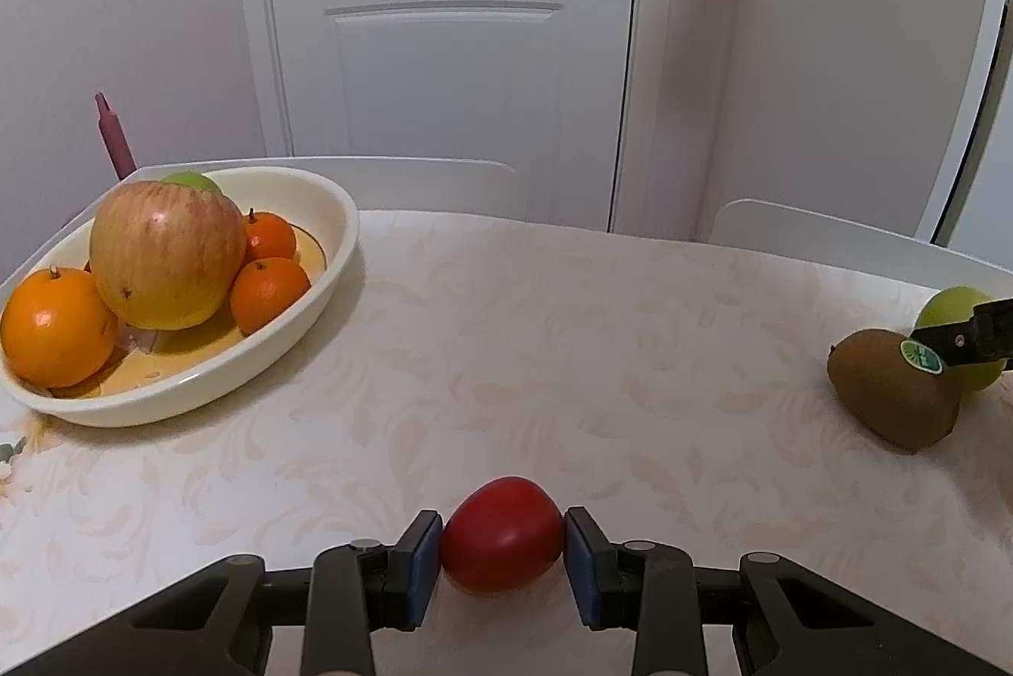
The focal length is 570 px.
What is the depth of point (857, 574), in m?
0.164
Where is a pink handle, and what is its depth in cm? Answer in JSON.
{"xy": [113, 132], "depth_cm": 38.8}
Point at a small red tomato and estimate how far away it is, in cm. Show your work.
Pixel: (503, 534)
Edges: (449, 578), (553, 500)
Apparent span = sqrt((553 - 449)^2 + (578 - 500)^2) = 130 px
True span: about 3.4 cm
Depth = focal length * true span / apparent span = 570 * 3.4 / 130 = 14.9 cm
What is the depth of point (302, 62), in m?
1.038
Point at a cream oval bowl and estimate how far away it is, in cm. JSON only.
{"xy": [301, 318], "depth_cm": 21.0}
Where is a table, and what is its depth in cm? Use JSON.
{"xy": [588, 356], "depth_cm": 23.9}
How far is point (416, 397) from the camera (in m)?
0.221
